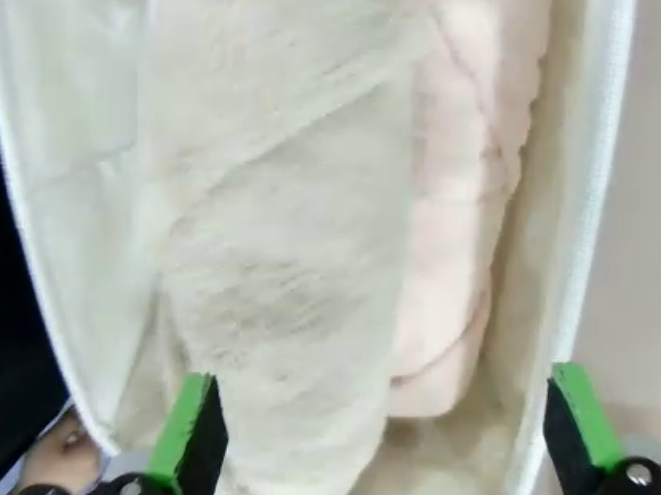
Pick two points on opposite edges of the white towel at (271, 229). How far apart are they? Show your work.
True span ≈ 8.9 cm
Endpoints: (139, 216), (404, 243)
Apparent span = √((404 - 139)² + (243 - 216)²) = 266 px
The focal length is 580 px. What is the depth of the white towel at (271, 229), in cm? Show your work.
Distance = focal length · true span / apparent span = 580 · 8.9 / 266 = 19.4 cm
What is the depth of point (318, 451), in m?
0.197
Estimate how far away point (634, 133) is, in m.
0.268
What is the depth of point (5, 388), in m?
0.375
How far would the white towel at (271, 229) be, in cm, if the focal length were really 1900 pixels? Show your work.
Distance = focal length · true span / apparent span = 1900 · 8.9 / 266 = 63.6 cm
